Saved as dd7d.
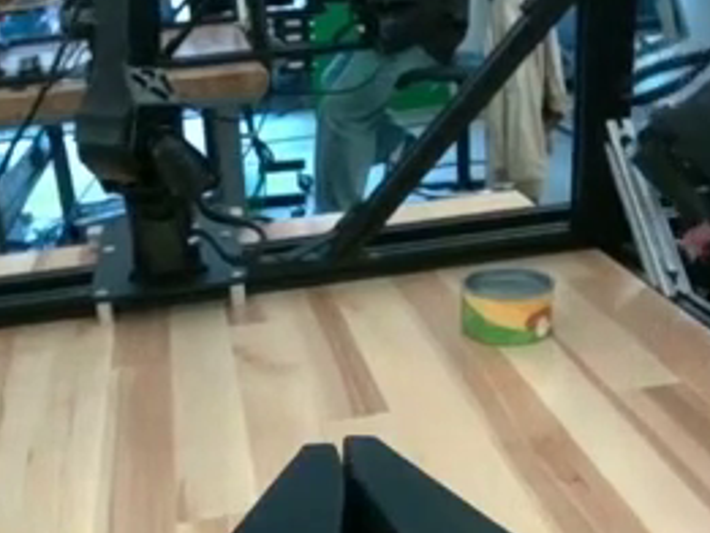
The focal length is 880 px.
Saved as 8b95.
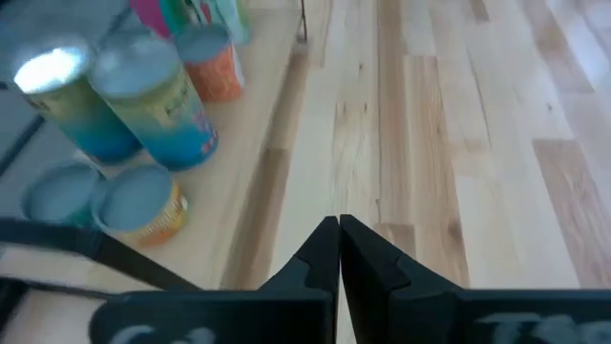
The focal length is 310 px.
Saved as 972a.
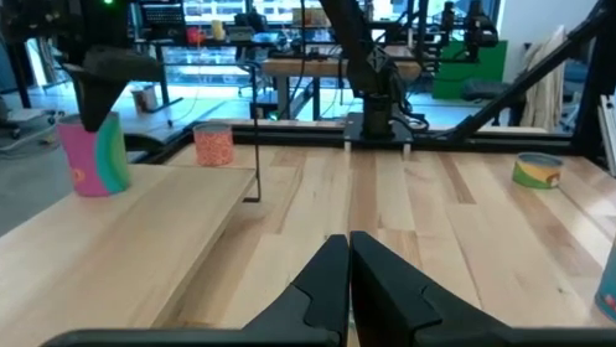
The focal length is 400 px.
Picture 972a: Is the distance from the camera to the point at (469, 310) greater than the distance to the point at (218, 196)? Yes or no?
No

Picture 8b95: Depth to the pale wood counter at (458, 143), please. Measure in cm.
Approx. 34.6 centimeters

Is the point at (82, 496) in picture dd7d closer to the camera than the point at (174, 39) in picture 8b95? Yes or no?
No

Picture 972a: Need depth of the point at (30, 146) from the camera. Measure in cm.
Approx. 307.4 centimeters

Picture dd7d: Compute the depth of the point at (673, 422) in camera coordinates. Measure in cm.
Approx. 51.5 centimeters

